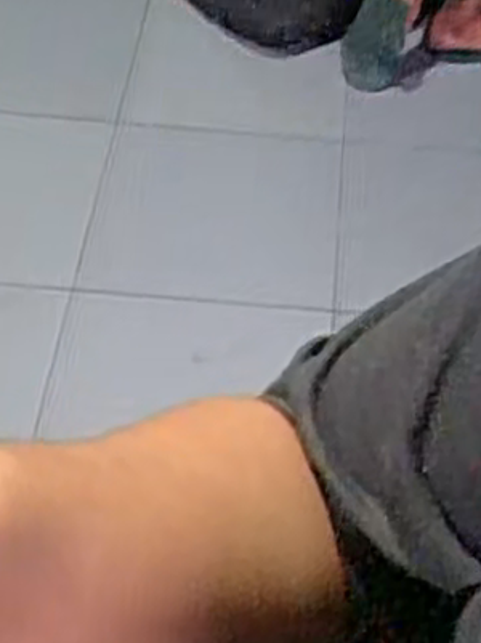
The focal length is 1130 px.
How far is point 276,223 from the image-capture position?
2.002 m

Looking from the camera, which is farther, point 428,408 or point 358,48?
point 358,48

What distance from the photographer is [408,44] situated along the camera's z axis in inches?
76.02

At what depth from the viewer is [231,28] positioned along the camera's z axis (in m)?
2.082

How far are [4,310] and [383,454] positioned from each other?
1519mm

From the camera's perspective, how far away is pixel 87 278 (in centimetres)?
205.6

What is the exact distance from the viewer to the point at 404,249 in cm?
195.9

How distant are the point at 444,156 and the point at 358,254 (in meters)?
0.223

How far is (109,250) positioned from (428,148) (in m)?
0.584

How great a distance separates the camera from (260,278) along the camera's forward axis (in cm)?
203.1

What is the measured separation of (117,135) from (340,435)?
1640mm

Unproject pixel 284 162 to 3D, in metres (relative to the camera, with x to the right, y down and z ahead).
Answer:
(0.075, -0.268, 1.906)

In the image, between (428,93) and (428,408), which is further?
(428,93)

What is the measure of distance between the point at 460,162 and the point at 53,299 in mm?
735

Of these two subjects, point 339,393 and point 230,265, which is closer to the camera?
point 339,393

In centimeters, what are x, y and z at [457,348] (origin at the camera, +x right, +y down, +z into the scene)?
(5.5, 0.7, 28.5)

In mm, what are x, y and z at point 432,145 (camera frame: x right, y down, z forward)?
(326, -300, 1909)

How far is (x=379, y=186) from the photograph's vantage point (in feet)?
6.313

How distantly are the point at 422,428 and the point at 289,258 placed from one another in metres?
1.745

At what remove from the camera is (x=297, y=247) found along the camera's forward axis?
200.9 cm

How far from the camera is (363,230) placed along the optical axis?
1.932m
